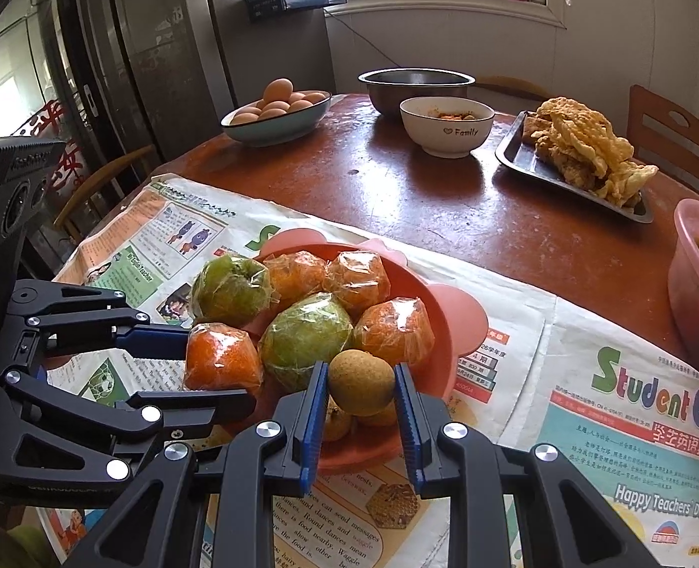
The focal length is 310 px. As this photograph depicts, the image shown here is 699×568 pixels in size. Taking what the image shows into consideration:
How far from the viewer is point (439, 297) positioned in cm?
16.6

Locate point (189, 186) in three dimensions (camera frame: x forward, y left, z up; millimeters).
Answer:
(362, 217, 134)

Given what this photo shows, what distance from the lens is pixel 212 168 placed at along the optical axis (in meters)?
0.412

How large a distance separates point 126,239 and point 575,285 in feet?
1.584

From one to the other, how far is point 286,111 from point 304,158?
124mm

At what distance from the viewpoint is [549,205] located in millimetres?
256

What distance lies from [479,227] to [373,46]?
44.37 inches

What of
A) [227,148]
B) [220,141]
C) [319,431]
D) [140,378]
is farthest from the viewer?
[220,141]

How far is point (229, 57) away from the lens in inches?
25.93

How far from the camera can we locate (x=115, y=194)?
4.566 ft

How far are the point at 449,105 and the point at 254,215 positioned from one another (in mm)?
296

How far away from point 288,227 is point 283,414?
7.58 inches

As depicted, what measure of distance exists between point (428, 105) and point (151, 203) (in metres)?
0.407

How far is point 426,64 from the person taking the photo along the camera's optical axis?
36.38 inches

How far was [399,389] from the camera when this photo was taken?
4.05 inches

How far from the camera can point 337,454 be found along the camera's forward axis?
4.89 inches

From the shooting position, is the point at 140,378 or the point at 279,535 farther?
the point at 140,378

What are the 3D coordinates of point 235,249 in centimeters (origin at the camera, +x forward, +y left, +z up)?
(25.3, 9.9, 3.0)

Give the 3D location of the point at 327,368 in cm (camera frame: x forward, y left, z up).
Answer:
(11.8, 0.9, -3.3)

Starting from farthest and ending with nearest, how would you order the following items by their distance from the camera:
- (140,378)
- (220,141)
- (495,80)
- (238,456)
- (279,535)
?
(495,80)
(220,141)
(140,378)
(279,535)
(238,456)

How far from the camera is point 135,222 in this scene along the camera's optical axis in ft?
1.127

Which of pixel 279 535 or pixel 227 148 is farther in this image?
pixel 227 148

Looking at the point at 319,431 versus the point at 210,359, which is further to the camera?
the point at 210,359
